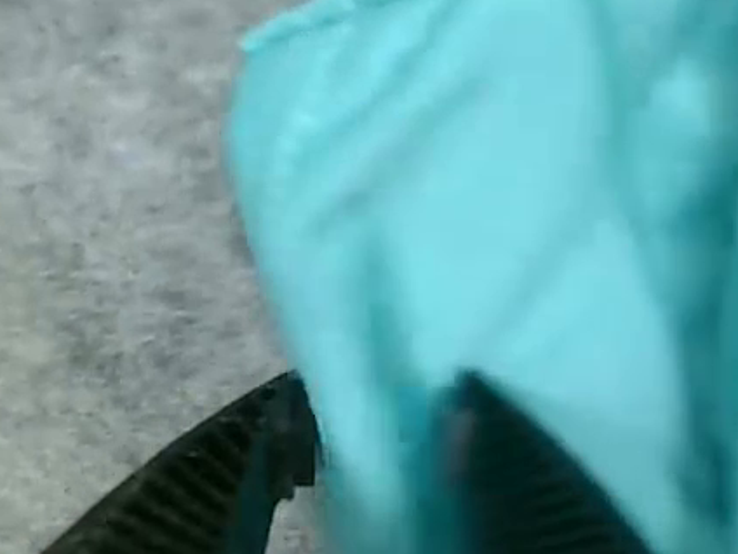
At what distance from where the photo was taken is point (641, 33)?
98 millimetres

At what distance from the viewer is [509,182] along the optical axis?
0.105 meters

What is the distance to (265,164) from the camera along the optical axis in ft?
0.339

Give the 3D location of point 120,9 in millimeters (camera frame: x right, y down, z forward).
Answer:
(-31, -33, 99)

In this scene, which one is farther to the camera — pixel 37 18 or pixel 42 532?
pixel 42 532

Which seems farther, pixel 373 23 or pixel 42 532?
pixel 42 532

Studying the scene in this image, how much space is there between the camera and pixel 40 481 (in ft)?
0.445

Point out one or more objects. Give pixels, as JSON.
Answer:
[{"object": "teal shirt", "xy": [561, 234]}]

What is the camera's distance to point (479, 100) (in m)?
0.100

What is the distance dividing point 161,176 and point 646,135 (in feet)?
0.215

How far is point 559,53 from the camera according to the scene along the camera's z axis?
97 millimetres

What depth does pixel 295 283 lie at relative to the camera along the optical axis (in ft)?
0.358

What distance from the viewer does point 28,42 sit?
0.333ft

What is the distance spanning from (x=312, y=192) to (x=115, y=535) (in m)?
0.048

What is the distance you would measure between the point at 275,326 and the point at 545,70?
0.172 feet

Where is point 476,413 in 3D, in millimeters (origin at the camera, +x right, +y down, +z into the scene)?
(15, 20, 114)

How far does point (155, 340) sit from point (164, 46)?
4.5 centimetres
